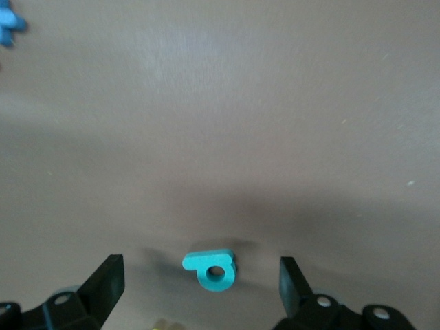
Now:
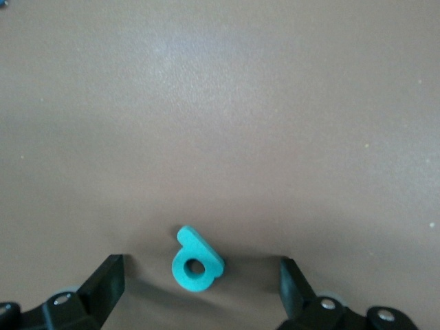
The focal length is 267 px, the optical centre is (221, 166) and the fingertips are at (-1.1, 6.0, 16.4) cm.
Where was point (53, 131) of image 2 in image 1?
[71, 147]
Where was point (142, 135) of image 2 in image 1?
[147, 139]
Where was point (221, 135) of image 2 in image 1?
[215, 130]
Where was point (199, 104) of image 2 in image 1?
[191, 105]
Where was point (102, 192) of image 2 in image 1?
[120, 194]
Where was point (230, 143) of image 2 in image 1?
[223, 135]
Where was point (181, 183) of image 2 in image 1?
[187, 177]
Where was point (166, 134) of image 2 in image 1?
[166, 136]
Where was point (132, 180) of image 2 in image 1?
[144, 180]
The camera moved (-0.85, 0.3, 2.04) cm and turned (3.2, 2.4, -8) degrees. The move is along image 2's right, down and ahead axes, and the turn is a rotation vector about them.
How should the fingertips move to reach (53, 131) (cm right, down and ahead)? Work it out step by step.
Same point in image 1: (71, 147)
Lens distortion: small
Corrected for the turn = (71, 147) rotated by (-3.2, -2.4, 8) degrees = (60, 140)
Disparity in y = 140 - 131 = 9 px, too small to triangulate
Depth ≈ 15.0 cm
Right of the camera ≈ -9.6 cm
Down from the camera ≈ -2.0 cm
From the fingertips = (right, down, depth) - fingertips = (-9.6, -2.0, 15.0) - (-1.1, 6.0, 16.4) = (-8.5, -8.0, -1.4) cm
Would closing now pinch that exact spot? no
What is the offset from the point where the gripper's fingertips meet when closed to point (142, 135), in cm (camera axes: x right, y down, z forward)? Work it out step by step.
Same point in image 1: (147, 139)
Lens distortion: small
Corrected for the turn = (147, 139) rotated by (-3.2, -2.4, 8) degrees = (139, 143)
Disparity in y = 143 - 135 = 8 px, too small to triangulate
Depth ≈ 14.7 cm
Right of the camera = (x - centre x) · depth / focal length = (142 - 221) · 14.7 / 267 = -4.3 cm
Down from the camera = (y - centre y) · depth / focal length = (135 - 166) · 14.7 / 267 = -1.7 cm
From the fingertips = (right, down, depth) - fingertips = (-4.3, -1.7, 14.7) - (-1.1, 6.0, 16.4) = (-3.2, -7.7, -1.7) cm
Would closing now pinch that exact spot? no
